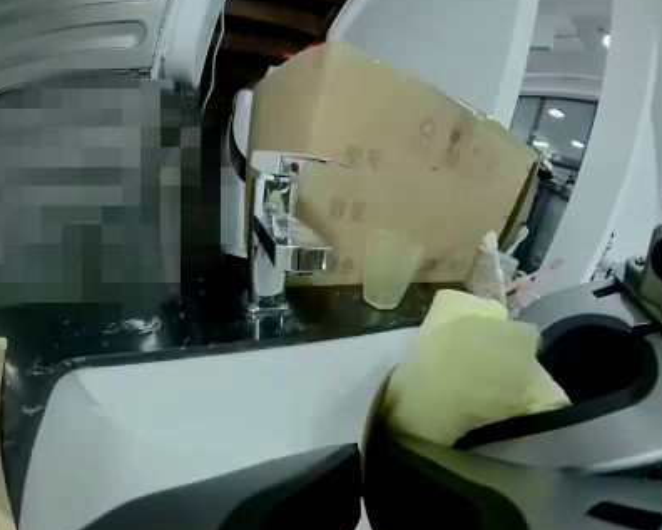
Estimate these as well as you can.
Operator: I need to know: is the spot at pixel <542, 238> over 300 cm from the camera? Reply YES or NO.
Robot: NO.
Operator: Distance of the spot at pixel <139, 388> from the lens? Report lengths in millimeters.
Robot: Close to 178 mm.
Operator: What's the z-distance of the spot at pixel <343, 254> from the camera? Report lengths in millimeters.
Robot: That's 395 mm.
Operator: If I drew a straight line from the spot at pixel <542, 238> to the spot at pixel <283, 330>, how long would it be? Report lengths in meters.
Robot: Best guess: 1.736 m.
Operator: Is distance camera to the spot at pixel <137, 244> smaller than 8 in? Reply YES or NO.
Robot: NO.
